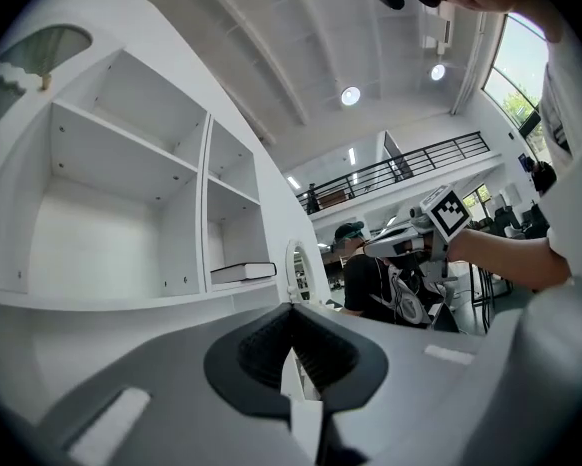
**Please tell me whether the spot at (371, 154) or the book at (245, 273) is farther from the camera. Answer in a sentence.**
That would be the spot at (371, 154).

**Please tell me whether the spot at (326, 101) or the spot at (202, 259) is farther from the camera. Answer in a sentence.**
That would be the spot at (326, 101).

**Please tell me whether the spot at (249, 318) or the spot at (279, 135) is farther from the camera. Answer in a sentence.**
That would be the spot at (279, 135).

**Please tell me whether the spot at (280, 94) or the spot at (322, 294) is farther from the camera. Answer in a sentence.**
That would be the spot at (280, 94).

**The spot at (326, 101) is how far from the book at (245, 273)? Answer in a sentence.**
It's about 4.99 metres.

